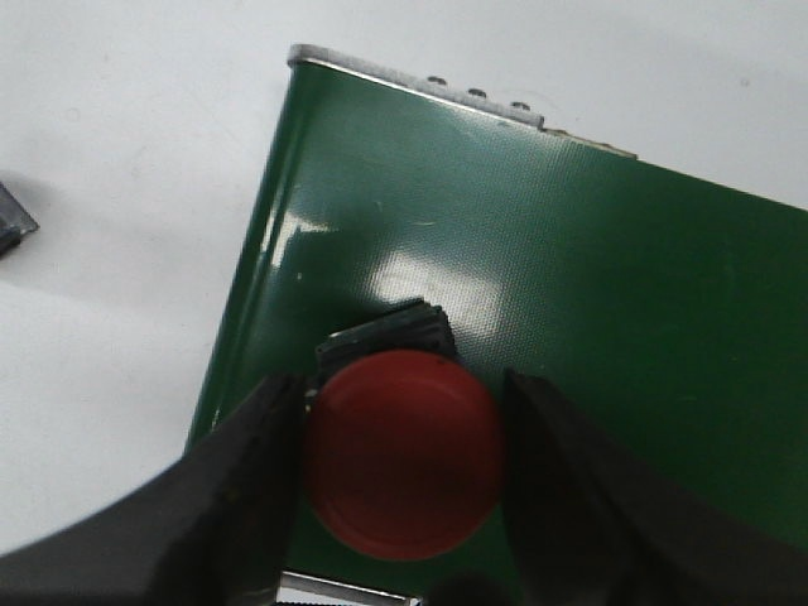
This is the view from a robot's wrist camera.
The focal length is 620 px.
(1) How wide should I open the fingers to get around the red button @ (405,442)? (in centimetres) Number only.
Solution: 3.7
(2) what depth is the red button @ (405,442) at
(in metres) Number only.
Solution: 0.113
